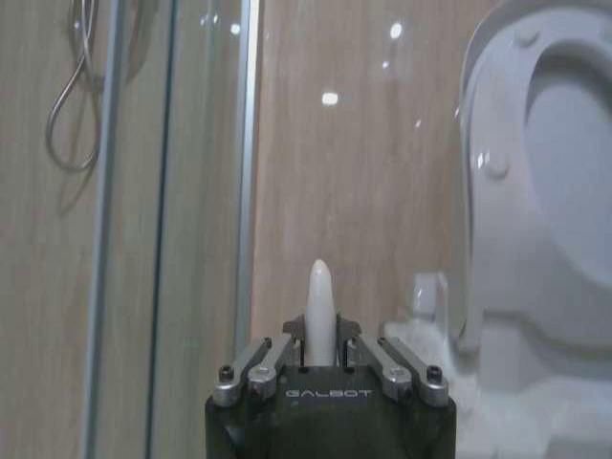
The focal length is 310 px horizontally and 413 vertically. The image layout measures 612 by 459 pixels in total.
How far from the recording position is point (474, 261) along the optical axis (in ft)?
1.41

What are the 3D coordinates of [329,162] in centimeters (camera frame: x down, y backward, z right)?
(-13.8, -79.6, 5.8)

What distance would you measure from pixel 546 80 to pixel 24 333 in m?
1.27

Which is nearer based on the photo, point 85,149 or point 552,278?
point 552,278

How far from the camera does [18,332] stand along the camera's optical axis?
818mm

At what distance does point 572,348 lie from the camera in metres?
0.44

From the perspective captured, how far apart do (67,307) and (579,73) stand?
3.928 ft

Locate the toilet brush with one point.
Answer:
(320, 311)

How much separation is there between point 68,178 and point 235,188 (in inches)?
18.79

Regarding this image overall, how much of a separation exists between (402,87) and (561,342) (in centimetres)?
56.1

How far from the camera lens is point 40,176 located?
852 millimetres

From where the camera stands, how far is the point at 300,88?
0.83m

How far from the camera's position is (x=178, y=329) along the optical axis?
0.60 metres

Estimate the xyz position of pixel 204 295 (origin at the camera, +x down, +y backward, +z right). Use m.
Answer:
(0.106, -0.700, -0.232)

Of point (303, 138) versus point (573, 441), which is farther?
point (303, 138)

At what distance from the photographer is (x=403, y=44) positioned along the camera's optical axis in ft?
2.70

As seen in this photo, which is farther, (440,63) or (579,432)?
(440,63)

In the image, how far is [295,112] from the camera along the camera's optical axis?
2.695ft
